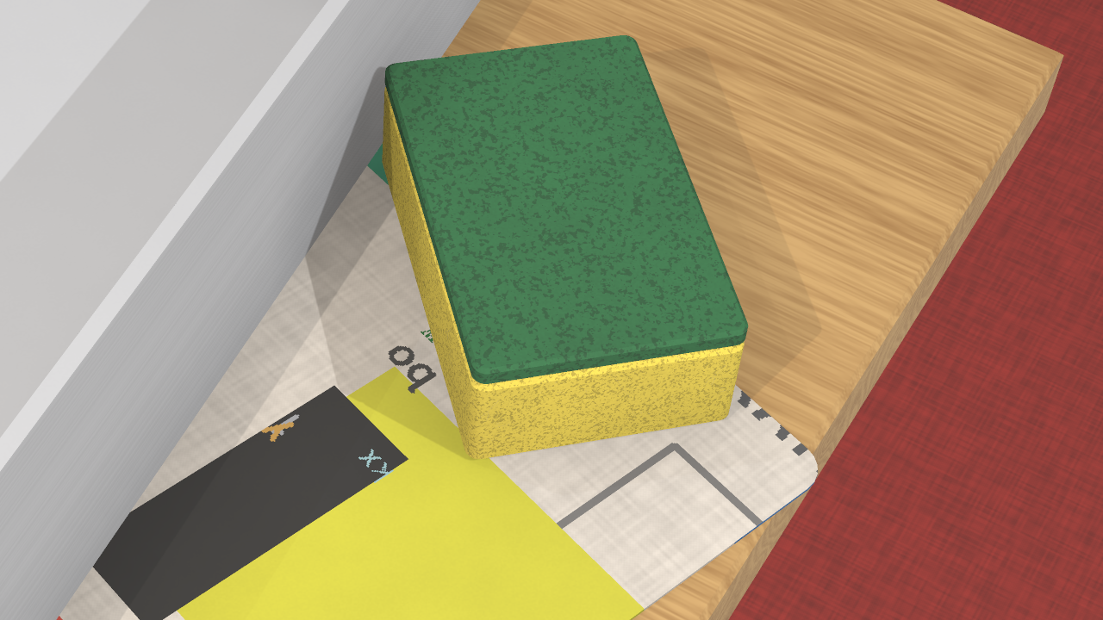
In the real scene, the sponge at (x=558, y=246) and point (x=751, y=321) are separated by 7 cm, point to point.
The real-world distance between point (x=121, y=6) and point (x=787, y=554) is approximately 97 cm.
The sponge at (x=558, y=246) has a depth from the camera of 61 cm.
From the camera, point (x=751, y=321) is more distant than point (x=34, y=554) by 11 cm.
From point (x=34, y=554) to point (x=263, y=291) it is 11 cm.
